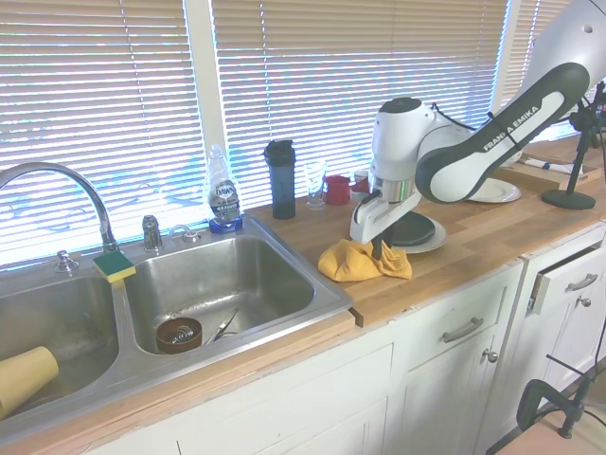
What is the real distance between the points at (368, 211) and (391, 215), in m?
0.089
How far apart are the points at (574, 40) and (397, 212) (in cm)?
39.4
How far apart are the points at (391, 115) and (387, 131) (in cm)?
2.7
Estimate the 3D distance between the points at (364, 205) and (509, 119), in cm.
27.4
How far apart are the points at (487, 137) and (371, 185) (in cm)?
23.5
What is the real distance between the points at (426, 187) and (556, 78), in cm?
21.4
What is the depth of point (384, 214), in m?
0.745
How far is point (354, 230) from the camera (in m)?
0.732
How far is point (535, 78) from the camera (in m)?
0.505
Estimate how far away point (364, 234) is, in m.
0.723
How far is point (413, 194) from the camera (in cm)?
79.4
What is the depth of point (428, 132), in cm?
64.3
